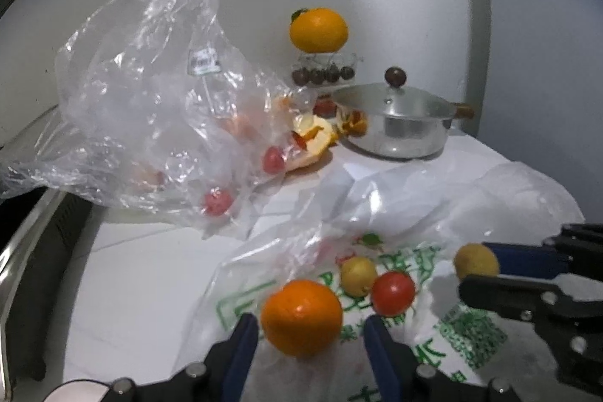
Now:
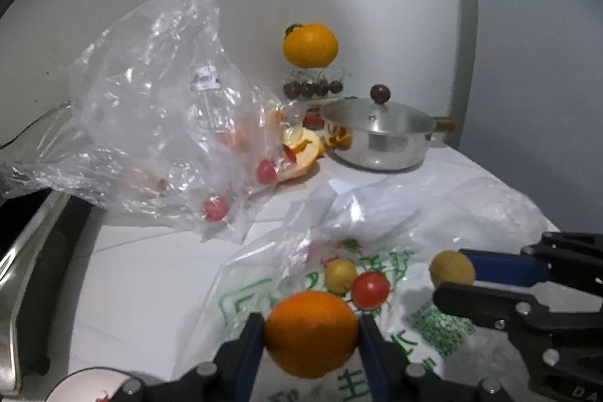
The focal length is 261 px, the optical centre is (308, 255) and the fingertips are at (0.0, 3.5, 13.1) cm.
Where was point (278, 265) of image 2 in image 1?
[283, 265]
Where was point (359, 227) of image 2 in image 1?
[380, 219]
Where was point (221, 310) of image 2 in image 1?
[219, 316]
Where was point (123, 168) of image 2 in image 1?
[120, 162]
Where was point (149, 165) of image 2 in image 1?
[146, 157]
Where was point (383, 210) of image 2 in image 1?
[407, 200]
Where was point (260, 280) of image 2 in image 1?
[263, 282]
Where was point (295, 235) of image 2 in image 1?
[305, 230]
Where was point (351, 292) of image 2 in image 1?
[370, 295]
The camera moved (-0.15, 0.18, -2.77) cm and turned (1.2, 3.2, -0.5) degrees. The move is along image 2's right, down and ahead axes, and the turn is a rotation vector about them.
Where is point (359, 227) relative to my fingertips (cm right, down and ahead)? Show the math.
In image 1: (380, 219)
Lens distortion: small
Without the rotation = (380, 219) rotated by (-1.2, -3.2, 0.5) degrees = (365, 226)
Disparity in x = 365 − 359 = 6 px, too small to triangulate
Estimated depth ≈ 17.3 cm
Right of the camera = (x − centre x) × depth ÷ focal length = (359 − 308) × 17.3 ÷ 261 = 3.4 cm
Down from the camera = (y − centre y) × depth ÷ focal length = (227 − 255) × 17.3 ÷ 261 = -1.9 cm
From the fingertips = (right, down, depth) − fingertips = (3.4, -1.9, 17.3) − (0.0, 3.5, 13.1) = (3.4, -5.4, 4.2) cm
If I closed now, would that point be between the fingertips? no
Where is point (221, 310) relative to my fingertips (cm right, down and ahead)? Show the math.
In image 1: (219, 316)
Lens distortion: small
Without the rotation = (219, 316) rotated by (-1.2, -3.2, 0.5) degrees = (201, 322)
Disparity in x = 201 − 221 = -20 px
Pixels from centre = 201 − 308 = -107 px
Depth = (focal length × move right − pixels from centre × move ahead) ÷ disparity = (261 × (-0.15) − (-107) × (-2.77)) ÷ (-20) = (-39.15 − 296.39) ÷ (-20) = -335.54 ÷ (-20) = 16.8 cm
Right of the camera ≈ -5.9 cm
Down from the camera ≈ 3.7 cm
From the fingertips = (right, down, depth) − fingertips = (-5.9, 3.7, 16.8) − (0.0, 3.5, 13.1) = (-5.9, 0.2, 3.7) cm
If I closed now, would that point be between the fingertips? no
